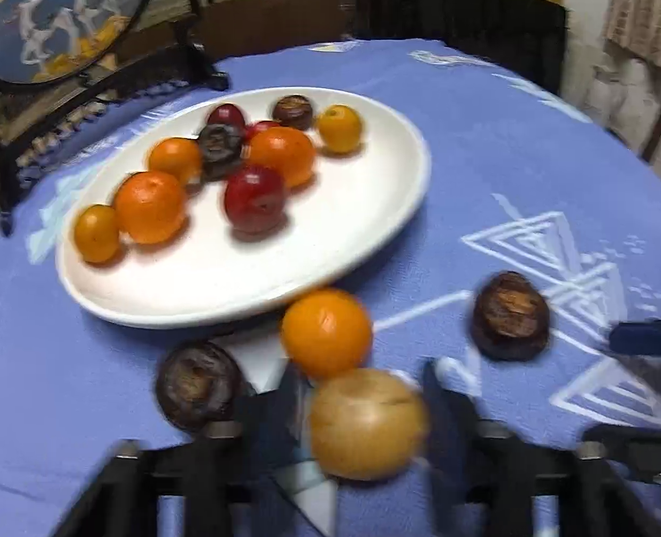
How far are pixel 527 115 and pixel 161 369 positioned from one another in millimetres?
394

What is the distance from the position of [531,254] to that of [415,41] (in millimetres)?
607

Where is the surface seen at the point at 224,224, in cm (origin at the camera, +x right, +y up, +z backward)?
(-6.7, 2.8, -19.8)

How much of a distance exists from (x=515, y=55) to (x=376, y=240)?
162.5 cm

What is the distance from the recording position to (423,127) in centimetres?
27.4

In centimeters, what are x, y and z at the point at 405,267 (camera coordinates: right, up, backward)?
(3.9, 0.1, -17.1)

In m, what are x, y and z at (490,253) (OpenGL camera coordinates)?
(0.091, 0.009, -0.172)

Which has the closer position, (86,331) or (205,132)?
(86,331)

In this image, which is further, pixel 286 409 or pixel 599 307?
pixel 599 307

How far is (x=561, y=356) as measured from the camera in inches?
4.94

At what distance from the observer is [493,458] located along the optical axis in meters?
0.062

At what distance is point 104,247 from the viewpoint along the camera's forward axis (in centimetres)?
16.6

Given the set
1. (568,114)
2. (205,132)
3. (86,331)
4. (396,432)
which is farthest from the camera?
(568,114)

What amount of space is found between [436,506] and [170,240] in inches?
7.95

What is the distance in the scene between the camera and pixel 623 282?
14.7 centimetres

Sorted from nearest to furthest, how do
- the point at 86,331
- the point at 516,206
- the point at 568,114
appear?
the point at 86,331 < the point at 516,206 < the point at 568,114

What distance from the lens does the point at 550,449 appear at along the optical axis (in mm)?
62

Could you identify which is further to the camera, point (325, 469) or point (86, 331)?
point (86, 331)

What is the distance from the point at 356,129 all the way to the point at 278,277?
0.124 meters

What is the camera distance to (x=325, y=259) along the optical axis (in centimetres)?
17.1

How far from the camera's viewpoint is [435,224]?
7.50 inches

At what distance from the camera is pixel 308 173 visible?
0.656ft

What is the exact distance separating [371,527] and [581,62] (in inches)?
64.40
